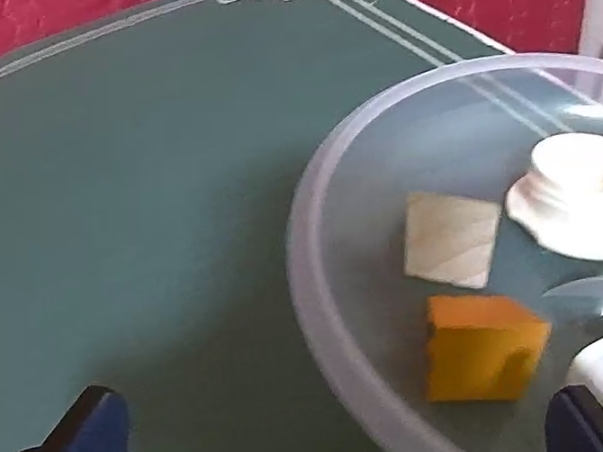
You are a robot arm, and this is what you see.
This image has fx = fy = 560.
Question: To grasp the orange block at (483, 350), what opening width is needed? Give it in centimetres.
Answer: 3.2 cm

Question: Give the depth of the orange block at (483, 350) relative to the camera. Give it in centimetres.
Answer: 14.6 cm

